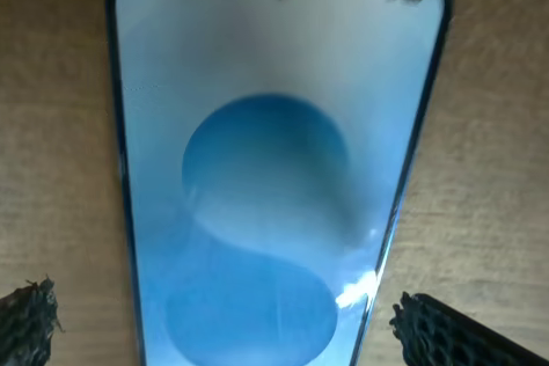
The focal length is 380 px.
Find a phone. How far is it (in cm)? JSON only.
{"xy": [275, 61], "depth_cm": 9.5}
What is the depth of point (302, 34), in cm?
9.2
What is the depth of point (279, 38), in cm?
9.3
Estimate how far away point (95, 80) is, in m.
0.097
